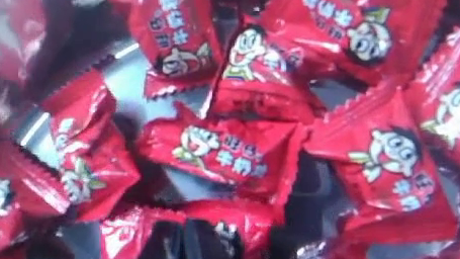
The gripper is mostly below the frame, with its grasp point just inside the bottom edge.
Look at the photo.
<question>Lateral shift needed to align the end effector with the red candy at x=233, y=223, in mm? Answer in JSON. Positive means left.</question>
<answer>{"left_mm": -12}</answer>
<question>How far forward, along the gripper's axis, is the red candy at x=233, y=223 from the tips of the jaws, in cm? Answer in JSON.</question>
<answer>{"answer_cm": 0.5}</answer>
